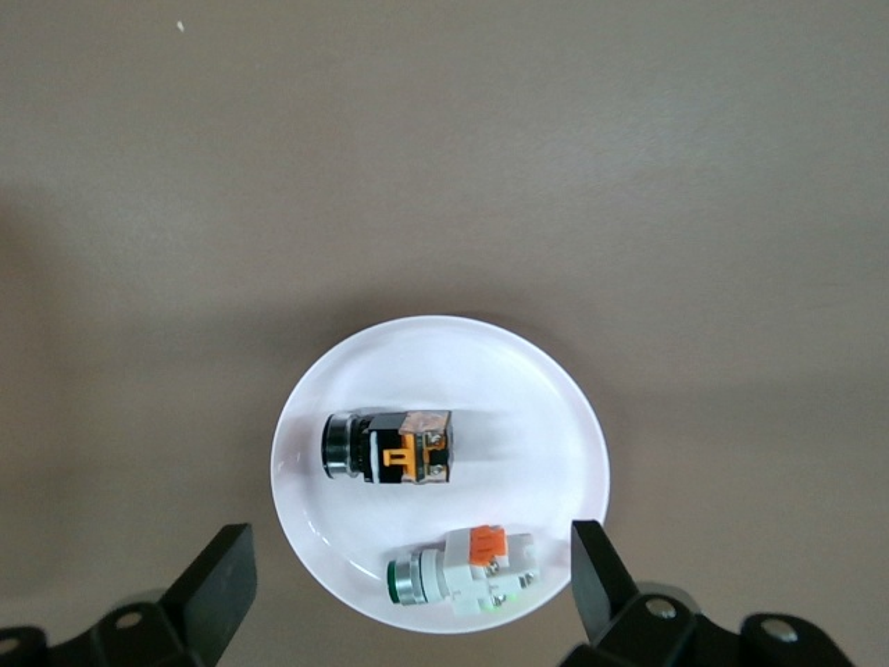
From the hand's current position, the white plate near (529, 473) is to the right.
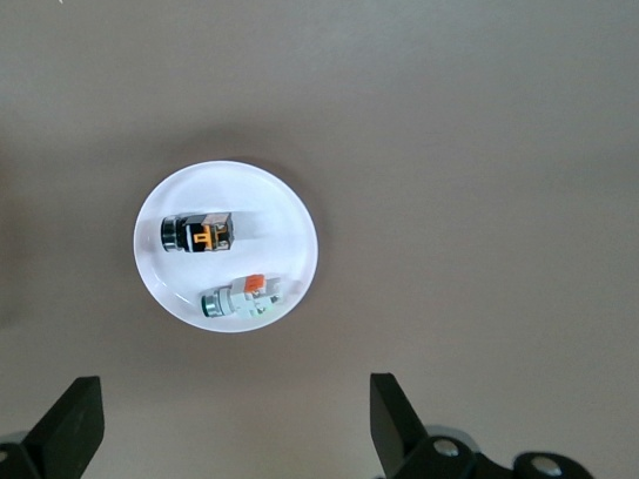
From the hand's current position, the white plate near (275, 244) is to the right.
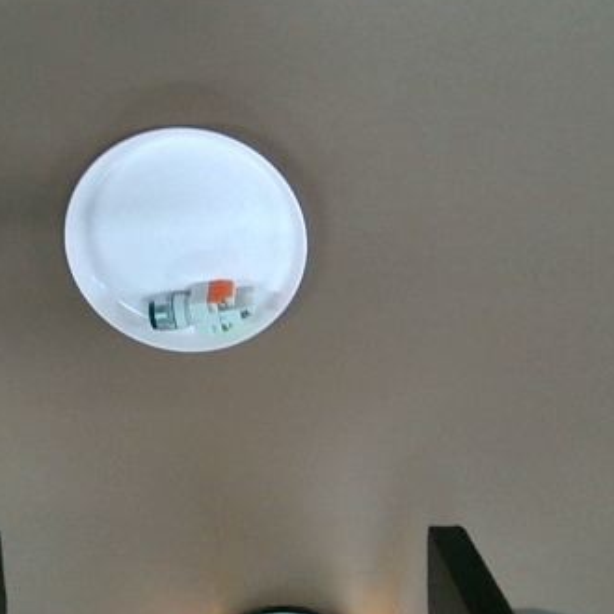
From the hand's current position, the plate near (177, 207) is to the left.
